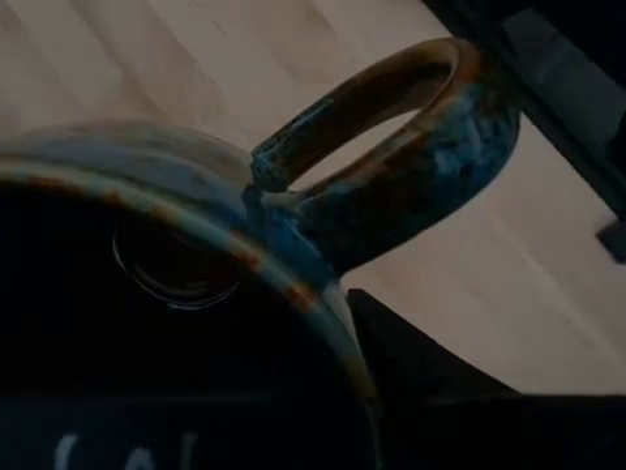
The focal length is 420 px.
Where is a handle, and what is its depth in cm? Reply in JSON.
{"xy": [363, 210], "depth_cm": 7.5}
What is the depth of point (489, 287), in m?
0.289
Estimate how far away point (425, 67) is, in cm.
8.9
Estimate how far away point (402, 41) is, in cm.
30.2
